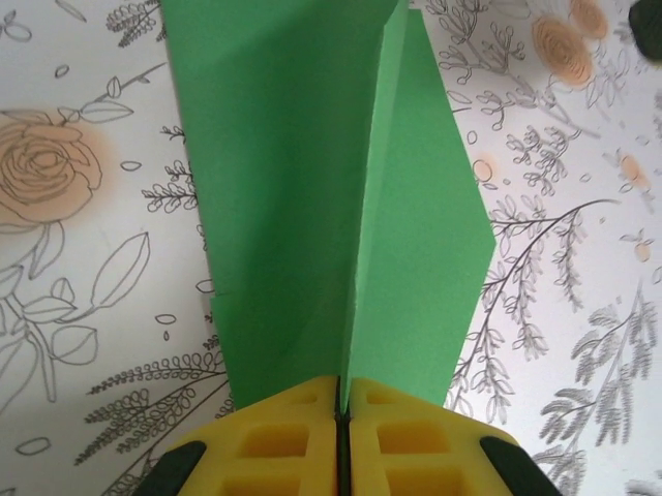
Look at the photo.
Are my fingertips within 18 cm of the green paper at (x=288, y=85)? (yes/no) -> Yes
